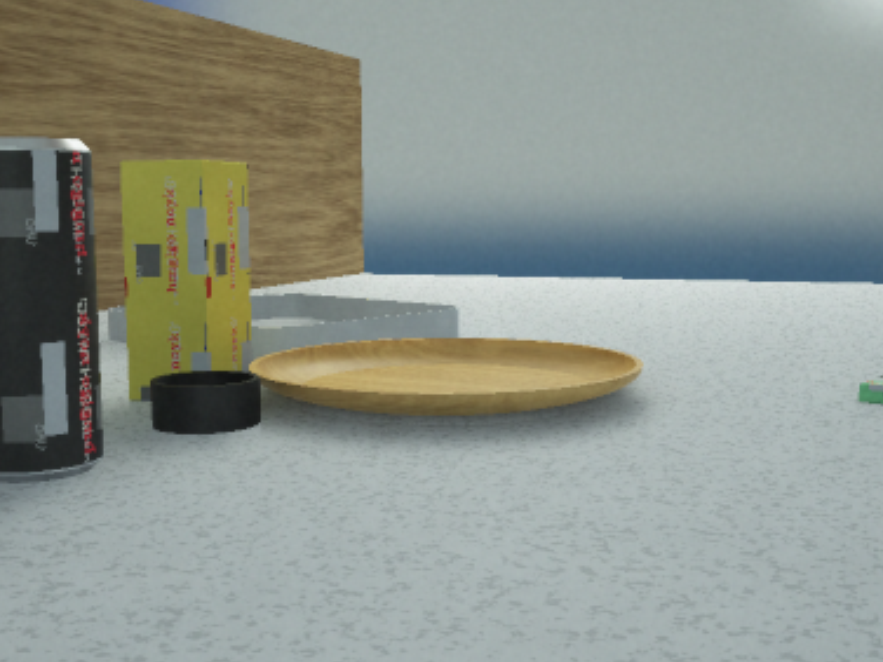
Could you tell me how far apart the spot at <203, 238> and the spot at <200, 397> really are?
~109 millimetres
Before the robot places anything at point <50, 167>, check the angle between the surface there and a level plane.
~90 deg
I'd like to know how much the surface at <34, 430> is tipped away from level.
~90 deg
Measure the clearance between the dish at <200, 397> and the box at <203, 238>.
~28 millimetres
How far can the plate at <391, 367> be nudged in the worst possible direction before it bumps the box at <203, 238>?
~8 millimetres
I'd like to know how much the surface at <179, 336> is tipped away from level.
~90 deg
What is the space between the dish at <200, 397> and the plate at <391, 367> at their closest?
~8 millimetres
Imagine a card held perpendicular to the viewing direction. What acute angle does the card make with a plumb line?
~7 deg
